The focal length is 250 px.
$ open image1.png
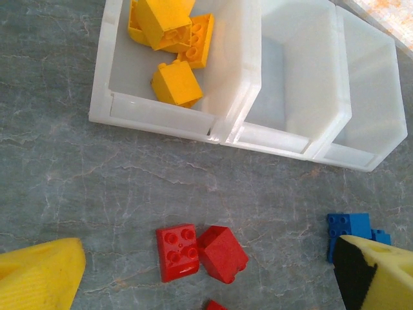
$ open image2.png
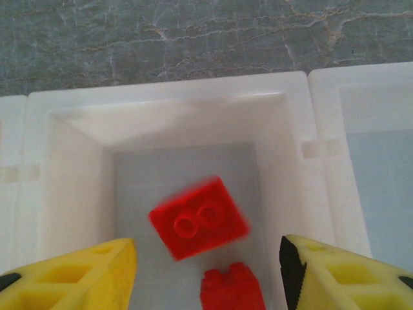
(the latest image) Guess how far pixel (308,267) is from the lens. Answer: The depth is 6.9 centimeters.
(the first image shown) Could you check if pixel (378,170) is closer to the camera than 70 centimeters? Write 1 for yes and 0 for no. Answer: 1
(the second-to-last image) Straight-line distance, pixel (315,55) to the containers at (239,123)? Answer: My estimate is 14.8 centimeters.
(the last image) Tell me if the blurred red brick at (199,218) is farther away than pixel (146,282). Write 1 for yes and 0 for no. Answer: 0
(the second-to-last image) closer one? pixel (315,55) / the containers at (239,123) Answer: The containers at (239,123) is nearer.
